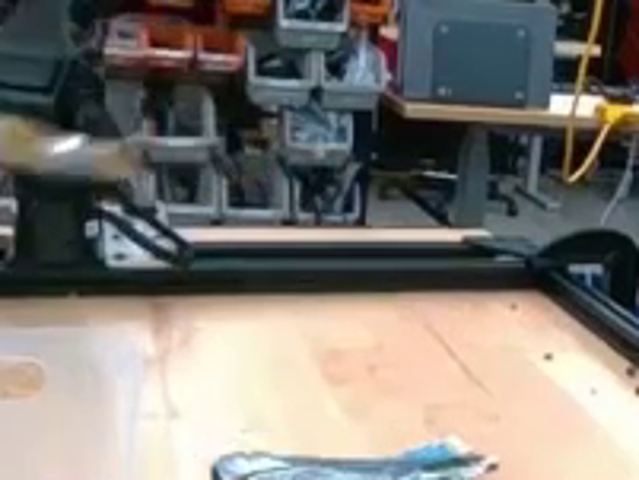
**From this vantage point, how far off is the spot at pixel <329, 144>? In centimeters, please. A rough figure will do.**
Depth: 238 cm.

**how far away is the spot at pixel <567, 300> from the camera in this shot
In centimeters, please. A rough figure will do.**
Approximately 77 cm.

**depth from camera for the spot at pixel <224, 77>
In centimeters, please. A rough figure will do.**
Maybe 239 cm.

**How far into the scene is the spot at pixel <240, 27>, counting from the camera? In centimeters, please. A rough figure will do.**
About 238 cm from the camera.

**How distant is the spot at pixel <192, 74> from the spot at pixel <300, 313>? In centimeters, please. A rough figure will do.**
Straight line: 171 cm.

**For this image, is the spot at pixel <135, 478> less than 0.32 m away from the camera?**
no

